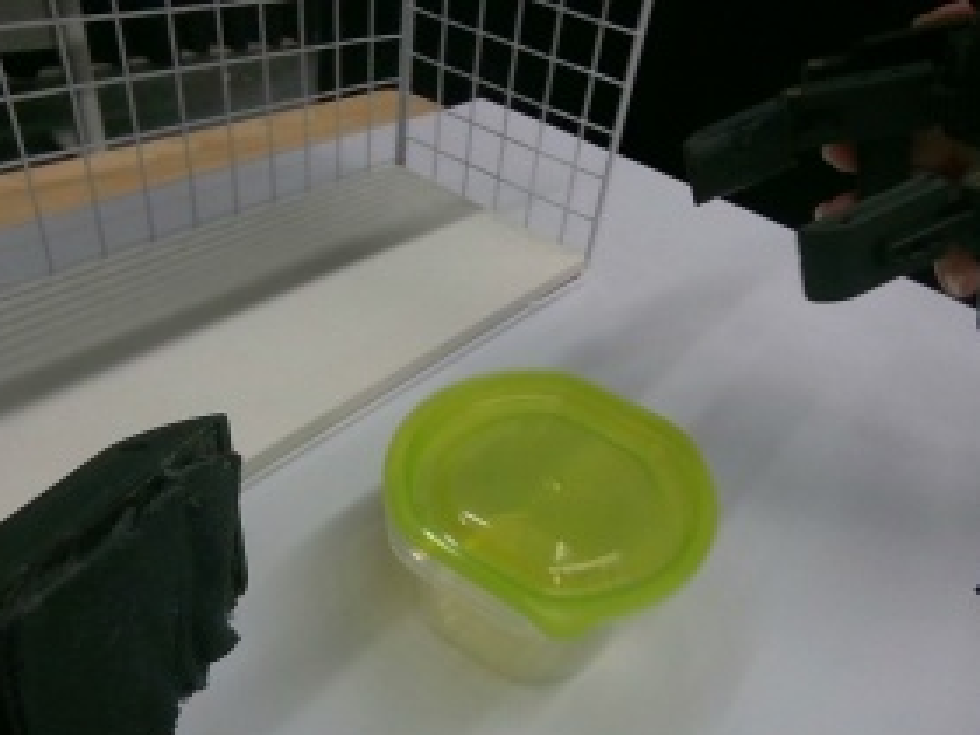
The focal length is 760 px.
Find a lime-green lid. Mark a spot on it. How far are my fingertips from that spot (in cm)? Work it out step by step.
Where the fingertips would meet: pixel (611, 464), depth: about 11.2 cm
Lime-green lid: pixel (551, 498), depth: about 24.8 cm
Ahead = object depth - fingertip depth = 24.8 - 11.2 = 13.6 cm
Right of the fingertips: about -0.7 cm
Down from the fingertips: about 1.9 cm
Distance = sqrt(ahead^2 + right^2 + down^2) = sqrt(13.6^2 + (-0.7)^2 + 1.9^2) = 13.7 cm
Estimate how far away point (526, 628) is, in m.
0.201
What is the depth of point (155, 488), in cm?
7.4
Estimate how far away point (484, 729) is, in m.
0.236
